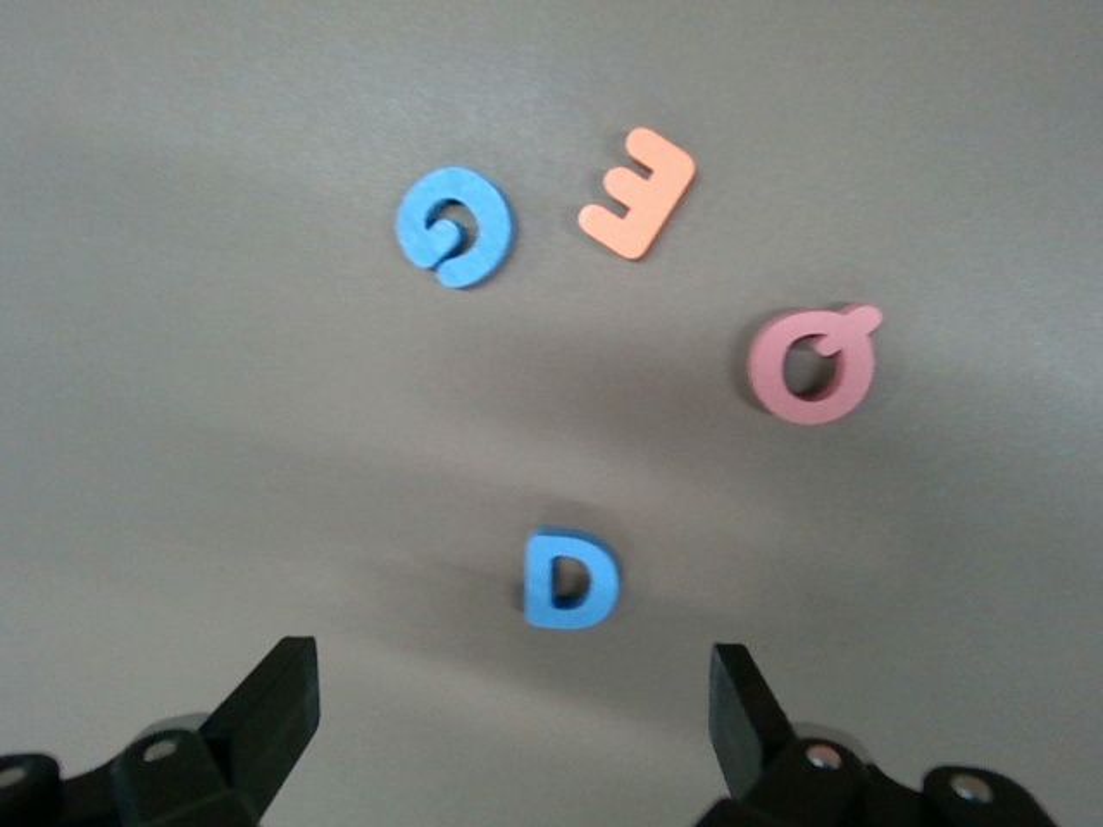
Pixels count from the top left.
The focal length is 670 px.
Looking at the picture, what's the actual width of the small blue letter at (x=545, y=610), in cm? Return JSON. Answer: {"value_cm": 2.8}
